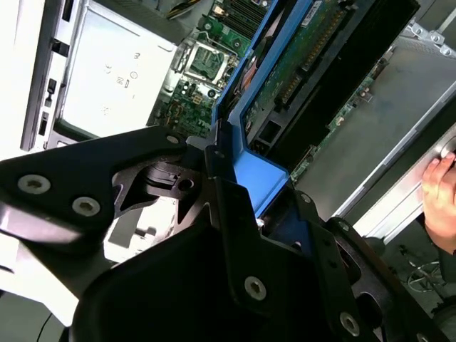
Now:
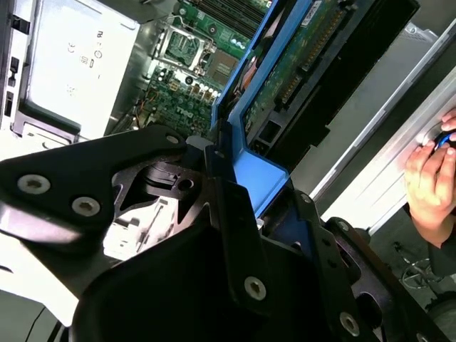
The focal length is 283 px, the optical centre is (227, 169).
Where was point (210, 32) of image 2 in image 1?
[234, 46]
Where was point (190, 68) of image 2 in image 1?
[213, 82]
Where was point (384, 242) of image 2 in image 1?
[392, 247]
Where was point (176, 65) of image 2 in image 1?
[199, 79]
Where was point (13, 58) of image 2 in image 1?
[50, 80]
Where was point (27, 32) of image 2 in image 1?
[66, 55]
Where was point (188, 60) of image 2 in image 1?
[211, 73]
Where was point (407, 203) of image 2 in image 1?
[422, 213]
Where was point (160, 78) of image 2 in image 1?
[184, 91]
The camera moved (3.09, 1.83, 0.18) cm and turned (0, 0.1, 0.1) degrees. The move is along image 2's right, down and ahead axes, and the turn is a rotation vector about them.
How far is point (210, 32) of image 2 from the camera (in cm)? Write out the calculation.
Same point in image 1: (234, 46)
Lens distortion: small
Corrected for the turn = (234, 46) rotated by (0, -0.1, -0.1) degrees = (233, 46)
Parallax in x = 233 - 210 = 23 px
Pixels from centre = 233 - 227 = 6 px
Depth = (focal length * move right - pixels from centre * move ahead) / parallax = (283 * 3.09 - 6 * 0.18) / 23 = (874.47 - 1.08) / 23 = 873.39 / 23 = 38.0 cm
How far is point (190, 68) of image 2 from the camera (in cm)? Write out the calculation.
Same point in image 1: (213, 82)
Lens distortion: small
Corrected for the turn = (213, 82) rotated by (0, -0.1, -0.1) degrees = (212, 82)
Parallax in x = 212 - 190 = 22 px
Pixels from centre = 212 - 227 = -15 px
Depth = (focal length * move right - pixels from centre * move ahead) / parallax = (283 * 3.09 - (-15) * 0.18) / 22 = (874.47 - (-2.7)) / 22 = 877.17 / 22 = 39.9 cm
